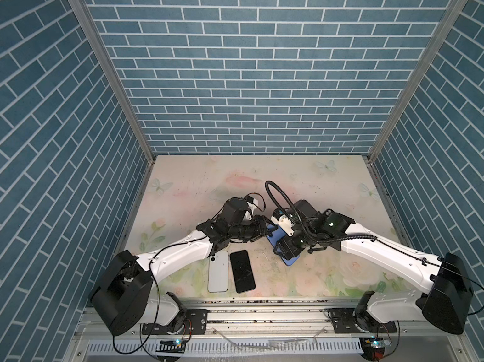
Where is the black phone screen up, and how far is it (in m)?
(240, 262), 0.893 m
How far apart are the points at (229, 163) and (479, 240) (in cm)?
101.5
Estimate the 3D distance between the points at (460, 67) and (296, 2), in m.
0.572
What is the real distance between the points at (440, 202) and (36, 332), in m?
1.282
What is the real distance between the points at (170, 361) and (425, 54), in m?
1.344
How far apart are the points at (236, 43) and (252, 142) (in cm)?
47.3
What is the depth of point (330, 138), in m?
1.188
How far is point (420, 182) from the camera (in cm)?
92.2
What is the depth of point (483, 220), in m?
0.670
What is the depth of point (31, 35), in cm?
59.0
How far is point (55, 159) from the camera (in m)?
0.660
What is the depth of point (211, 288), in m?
0.821
